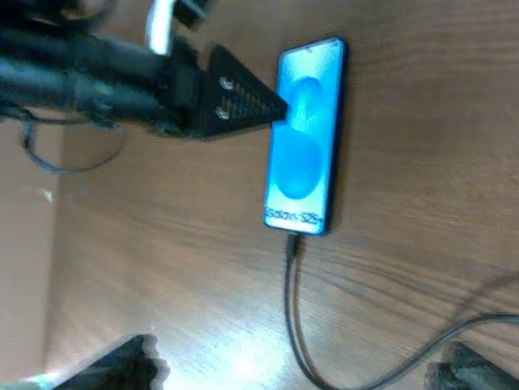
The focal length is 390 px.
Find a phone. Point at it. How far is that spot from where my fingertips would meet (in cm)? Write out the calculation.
Where the fingertips would meet: at (300, 357), depth ~ 9.5 cm
Phone: at (311, 65), depth ~ 32.7 cm
Forward = object depth - fingertip depth = 32.7 - 9.5 = 23.2 cm
Right of the fingertips ~ 0.9 cm
Down from the fingertips ~ -16.0 cm
Total distance = sqrt(forward**2 + right**2 + down**2) = sqrt(23.2**2 + 0.9**2 + (-16.0)**2) = 28.2 cm
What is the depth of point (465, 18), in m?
0.248
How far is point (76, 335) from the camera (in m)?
0.708
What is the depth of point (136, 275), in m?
0.552
